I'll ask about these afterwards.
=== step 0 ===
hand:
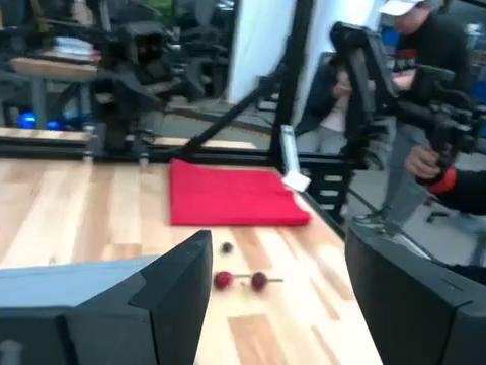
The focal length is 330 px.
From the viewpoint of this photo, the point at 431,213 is 2956 millimetres away.
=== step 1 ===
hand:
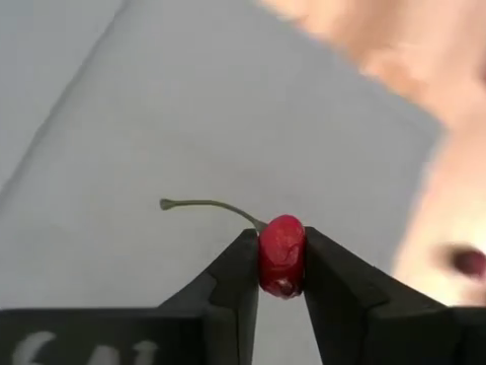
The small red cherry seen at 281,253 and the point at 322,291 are 15 millimetres apart.
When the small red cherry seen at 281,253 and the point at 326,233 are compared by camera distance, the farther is the point at 326,233.
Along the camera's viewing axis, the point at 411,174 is 228 millimetres out.
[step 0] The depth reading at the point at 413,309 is 69 millimetres.
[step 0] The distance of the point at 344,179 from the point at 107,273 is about 674 millimetres.
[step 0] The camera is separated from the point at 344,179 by 889 millimetres.
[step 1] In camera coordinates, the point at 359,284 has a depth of 66 millimetres.
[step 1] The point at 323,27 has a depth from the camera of 220 millimetres.
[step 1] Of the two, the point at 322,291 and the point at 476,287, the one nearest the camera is the point at 322,291.
